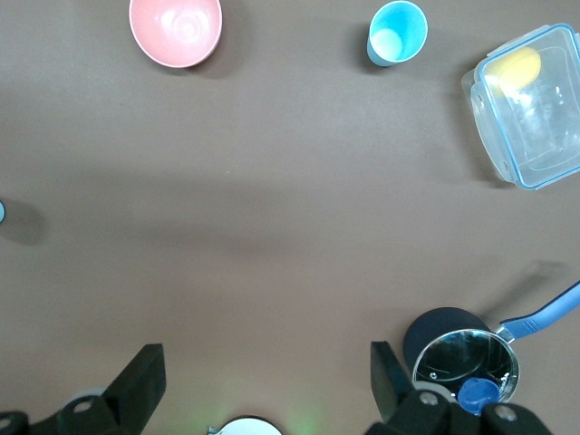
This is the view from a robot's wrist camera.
Question: which is deeper the surface at (x=53, y=391) or the surface at (x=110, y=151)
Reply in plain English.
Answer: It's the surface at (x=53, y=391).

Question: What's the distance from my viewpoint to the surface at (x=79, y=330)? Reply in plain English.
Answer: I'd estimate 67.6 cm.

Question: What is the depth separation between the surface at (x=218, y=41) and the surface at (x=275, y=265), the farther of the two? Reply in plain English.
Answer: My estimate is 10.1 cm.

